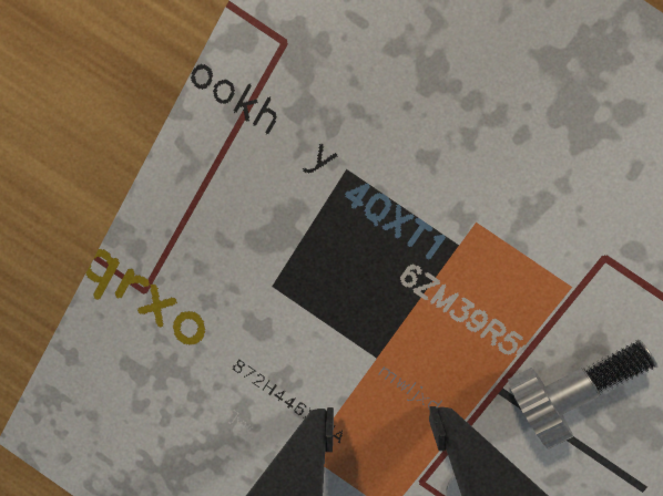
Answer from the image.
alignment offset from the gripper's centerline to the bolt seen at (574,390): 46 millimeters to the right, 14 millimeters up.
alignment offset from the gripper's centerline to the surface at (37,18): 95 millimeters to the left, 107 millimeters up.
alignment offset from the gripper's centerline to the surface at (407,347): 7 millimeters to the right, 18 millimeters up.
